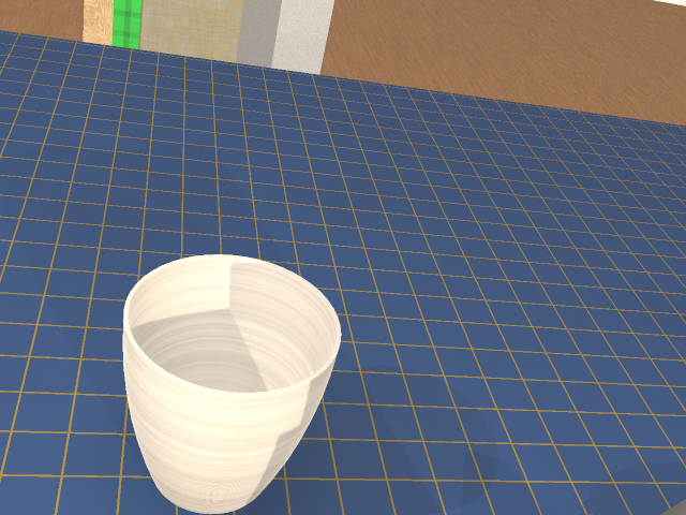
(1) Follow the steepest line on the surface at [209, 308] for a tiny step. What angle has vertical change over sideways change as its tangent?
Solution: 83°.
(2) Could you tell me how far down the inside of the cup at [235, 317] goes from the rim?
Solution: 7 cm.
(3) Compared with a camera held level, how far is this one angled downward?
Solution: 33°.
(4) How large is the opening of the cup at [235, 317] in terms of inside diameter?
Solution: 8 cm.
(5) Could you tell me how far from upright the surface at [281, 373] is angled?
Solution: 12°.
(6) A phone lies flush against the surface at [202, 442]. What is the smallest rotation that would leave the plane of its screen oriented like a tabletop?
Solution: 83°.
